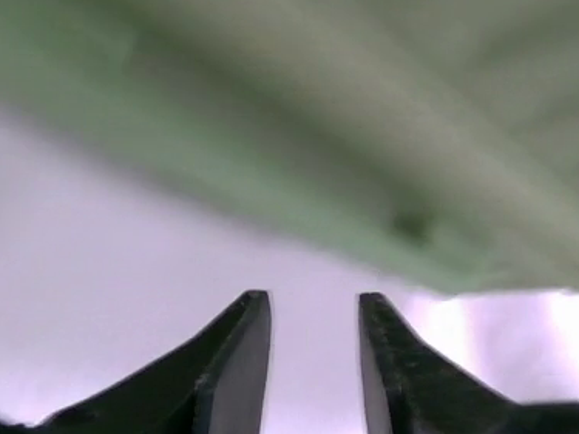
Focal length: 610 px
Give the depth of pixel (213, 220) relative to the camera.
=> The camera is separated from pixel (213, 220) by 279 mm.
Quick check: how far is pixel (570, 195) from pixel (152, 297)?
=> The distance from pixel (570, 195) to pixel (152, 297) is 168 mm.
Measure the straight-line distance from pixel (25, 223) to pixel (388, 309).
=> Pixel (388, 309) lies at a distance from pixel (25, 223) of about 150 mm.
From where this photo was taken, how far away is pixel (388, 309)?
=> Pixel (388, 309) sits 127 mm from the camera.
How long would a straight line from pixel (485, 308) to pixel (501, 362) be?
=> Pixel (485, 308) and pixel (501, 362) sit about 45 mm from each other.
Camera-to-pixel (570, 195) range?
=> The range from the camera to pixel (570, 195) is 213 mm.
How far away from the viewer does pixel (152, 297) sit?
=> Seen from the camera, pixel (152, 297) lies at a depth of 252 mm.
